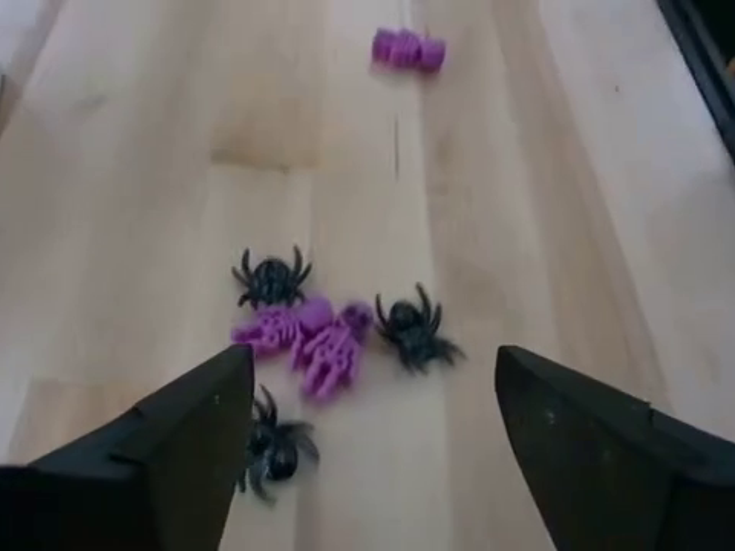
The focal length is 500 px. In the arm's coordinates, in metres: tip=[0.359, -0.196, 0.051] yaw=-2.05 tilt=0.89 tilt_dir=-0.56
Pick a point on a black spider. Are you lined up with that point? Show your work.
Black spider: pixel (411, 326)
Where the gripper would land, going straight down: (348, 427)
Offset right in the picture ≈ 0.021 m
Offset up in the picture ≈ 0.033 m
Picture right, in the arm's axes = (cos(yaw), sin(yaw)) = (cos(-2.05), sin(-2.05)) = (-0.461, -0.887)
Picture up, in the arm's axes = (-sin(yaw), cos(yaw)) = (0.887, -0.461)
Move = offset right × picture right + offset up × picture up = 0.021 × (-0.461, -0.887) + 0.033 × (0.887, -0.461) = (0.020, -0.034) m
Goal = tip + move = (0.359, -0.196) + (0.020, -0.034) = (0.379, -0.230) m
Length of the move = √(0.020² + (-0.034)²) = 0.039 m
Lined up (within 0.02 m)? 0.039 ≥ 0.02, so no
